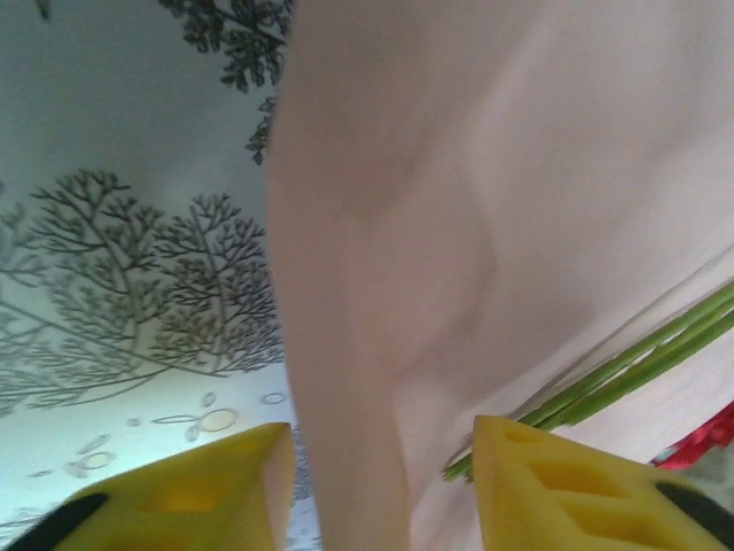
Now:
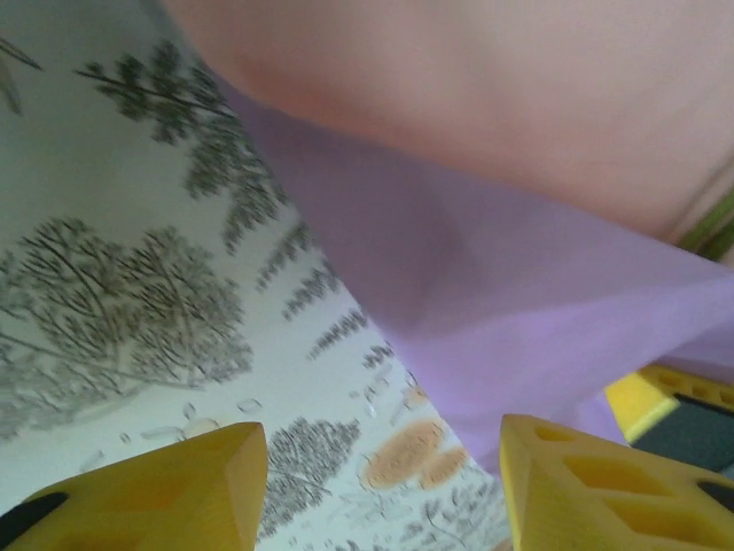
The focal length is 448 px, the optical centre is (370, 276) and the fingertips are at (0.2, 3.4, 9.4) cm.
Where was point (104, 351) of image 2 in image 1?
[123, 331]
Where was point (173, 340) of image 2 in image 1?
[204, 325]
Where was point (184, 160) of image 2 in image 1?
[256, 115]
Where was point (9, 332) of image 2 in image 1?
[12, 300]
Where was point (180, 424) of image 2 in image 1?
[198, 413]
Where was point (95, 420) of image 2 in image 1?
[102, 403]
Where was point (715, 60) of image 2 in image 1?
out of view
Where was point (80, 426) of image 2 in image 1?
[85, 408]
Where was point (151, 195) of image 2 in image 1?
[207, 153]
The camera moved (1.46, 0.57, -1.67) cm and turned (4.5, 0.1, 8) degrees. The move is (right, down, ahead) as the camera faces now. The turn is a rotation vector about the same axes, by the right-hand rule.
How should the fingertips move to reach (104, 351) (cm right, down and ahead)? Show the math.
Match in image 1: (123, 331)
Lens distortion: small
Without the rotation = (123, 331) rotated by (-4.5, -0.1, -8) degrees = (131, 402)
Parallax in y = 402 - 351 = 51 px
Pixels from centre = 402 - 276 = 126 px
Depth = (focal length * move down - pixels from centre * move ahead) / parallax = (448 * 0.57 - 126 * (-1.67)) / 51 = (255.36 - (-210.42)) / 51 = 465.78 / 51 = 9.1 cm
Right of the camera = (x - centre x) * depth / focal length = (104 - 370) * 9.1 / 448 = -5.4 cm
Down from the camera = (y - centre y) * depth / focal length = (351 - 276) * 9.1 / 448 = 1.5 cm
Offset = (right, down, depth) - fingertips = (-5.4, 1.5, 9.1) - (0.2, 3.4, 9.4) = (-5.6, -1.9, -0.3) cm
Between the fingers? no
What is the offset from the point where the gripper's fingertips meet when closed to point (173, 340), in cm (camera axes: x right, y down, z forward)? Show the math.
Match in image 1: (204, 325)
Lens distortion: small
Without the rotation = (204, 325) rotated by (-4.5, -0.1, -8) degrees = (212, 384)
Parallax in y = 384 - 340 = 44 px
Pixels from centre = 384 - 276 = 108 px
Depth = (focal length * move down - pixels from centre * move ahead) / parallax = (448 * 0.57 - 108 * (-1.67)) / 44 = (255.36 - (-180.36)) / 44 = 435.72 / 44 = 9.9 cm
Right of the camera = (x - centre x) * depth / focal length = (173 - 370) * 9.9 / 448 = -4.4 cm
Down from the camera = (y - centre y) * depth / focal length = (340 - 276) * 9.9 / 448 = 1.4 cm
Offset = (right, down, depth) - fingertips = (-4.4, 1.4, 9.9) - (0.2, 3.4, 9.4) = (-4.6, -2.0, 0.5) cm
Between the fingers? maybe
